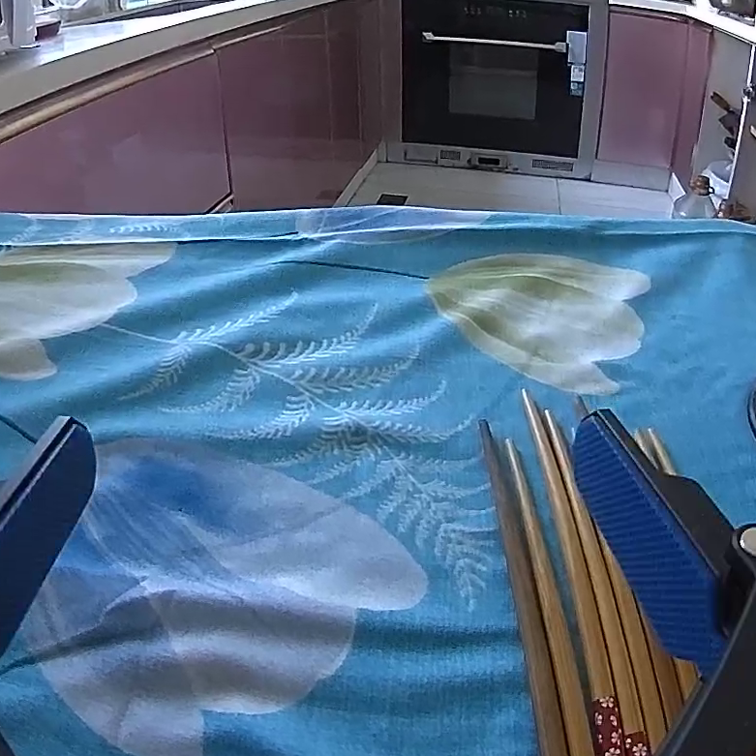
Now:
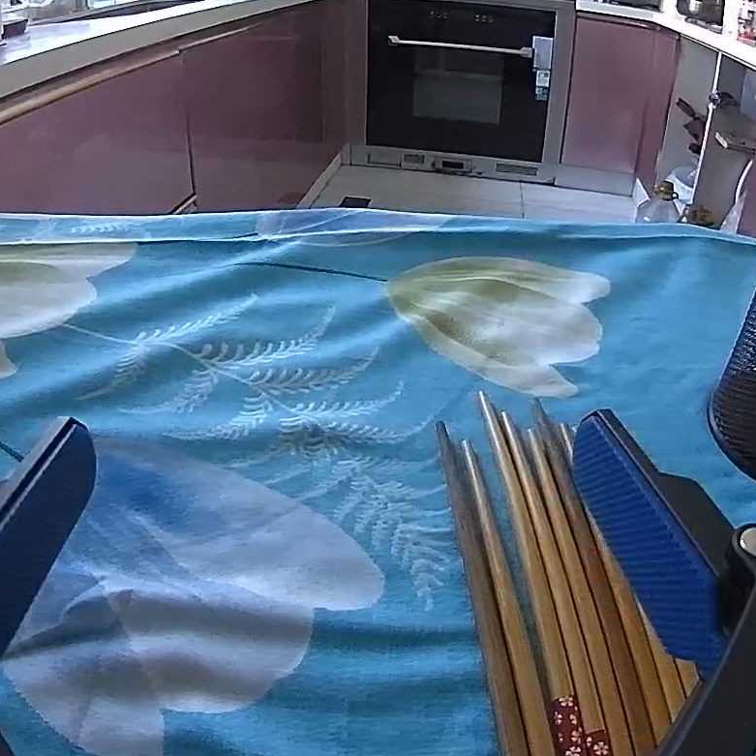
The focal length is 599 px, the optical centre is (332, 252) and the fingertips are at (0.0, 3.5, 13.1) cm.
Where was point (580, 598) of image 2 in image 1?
[622, 599]
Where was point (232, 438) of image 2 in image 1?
[275, 437]
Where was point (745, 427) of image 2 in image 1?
out of view
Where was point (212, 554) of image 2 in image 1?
[254, 554]
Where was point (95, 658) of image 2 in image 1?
[135, 659]
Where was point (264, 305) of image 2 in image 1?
[305, 304]
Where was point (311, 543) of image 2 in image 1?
[353, 543]
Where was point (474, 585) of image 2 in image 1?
[517, 585]
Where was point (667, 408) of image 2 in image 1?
[707, 406]
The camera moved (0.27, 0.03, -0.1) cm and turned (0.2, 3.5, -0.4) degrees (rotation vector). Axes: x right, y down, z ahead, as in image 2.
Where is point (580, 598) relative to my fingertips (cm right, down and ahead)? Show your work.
In image 1: (622, 599)
Lens distortion: too large to triangulate
Depth ≈ 16.2 cm
Right of the camera ≈ 8.2 cm
Down from the camera ≈ 11.5 cm
Offset = (right, down, depth) - fingertips = (8.2, 11.5, 16.2) - (0.0, 3.5, 13.1) = (8.2, 8.0, 3.1) cm
Between the fingers? no
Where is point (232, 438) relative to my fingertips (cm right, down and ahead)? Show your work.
In image 1: (275, 437)
Lens distortion: small
With the camera's turn undone = (275, 437) rotated by (-0.2, -3.5, 0.4) degrees = (236, 440)
Disparity in x = 236 - 232 = 4 px, too small to triangulate
Depth ≈ 23.5 cm
Right of the camera ≈ -4.1 cm
Down from the camera ≈ 7.6 cm
Offset = (right, down, depth) - fingertips = (-4.1, 7.6, 23.5) - (0.0, 3.5, 13.1) = (-4.1, 4.1, 10.4) cm
Between the fingers? no
